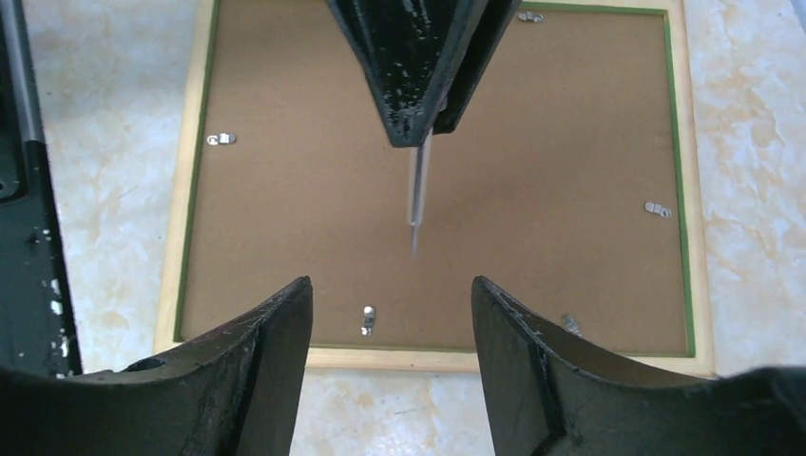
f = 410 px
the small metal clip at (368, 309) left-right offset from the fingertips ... left by 2.4 cm
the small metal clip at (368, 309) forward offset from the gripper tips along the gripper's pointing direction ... 8.8 cm
